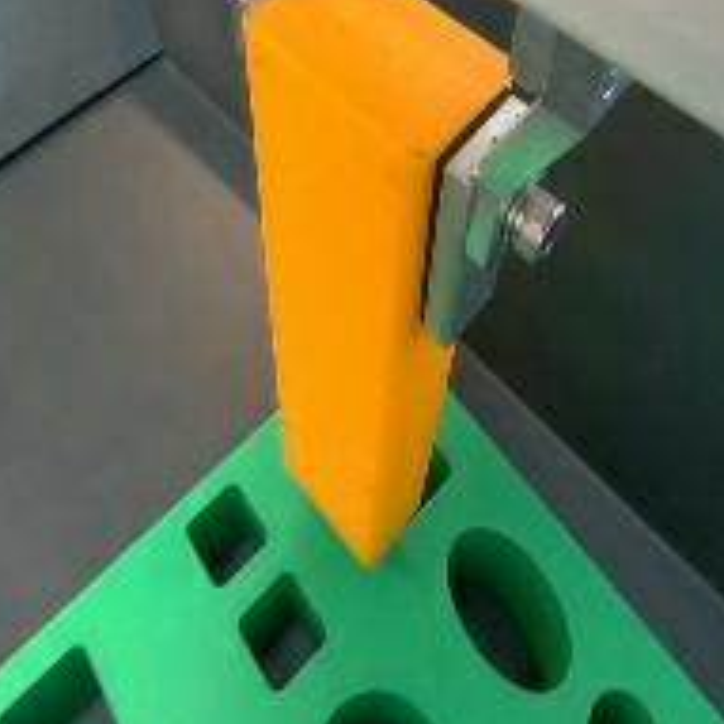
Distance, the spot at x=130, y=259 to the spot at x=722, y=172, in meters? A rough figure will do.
0.32m
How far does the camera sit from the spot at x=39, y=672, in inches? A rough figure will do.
9in
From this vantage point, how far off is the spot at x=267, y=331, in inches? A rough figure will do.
14in
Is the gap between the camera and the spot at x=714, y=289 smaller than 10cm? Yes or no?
no
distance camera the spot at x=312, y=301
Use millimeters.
153mm
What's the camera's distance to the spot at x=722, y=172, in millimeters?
239mm
